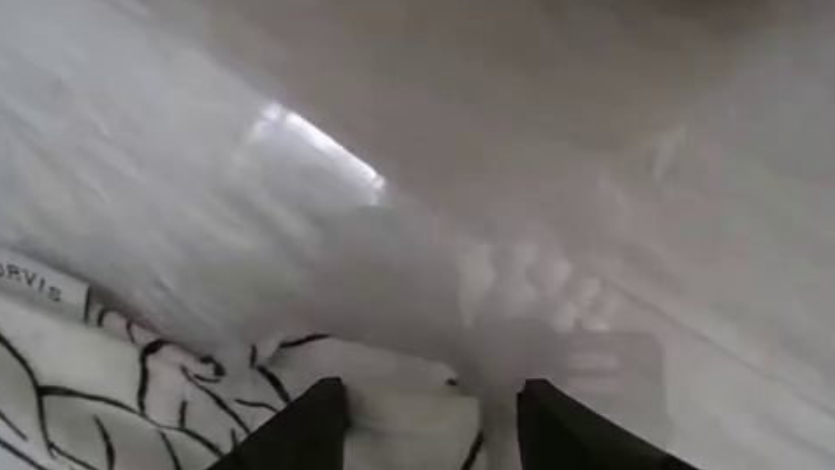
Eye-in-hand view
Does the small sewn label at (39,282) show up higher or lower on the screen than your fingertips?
higher

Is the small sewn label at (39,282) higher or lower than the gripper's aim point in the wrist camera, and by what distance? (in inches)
0.8 up

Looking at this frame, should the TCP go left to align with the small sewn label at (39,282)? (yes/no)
yes

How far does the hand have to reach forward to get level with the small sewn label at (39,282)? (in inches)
0.6

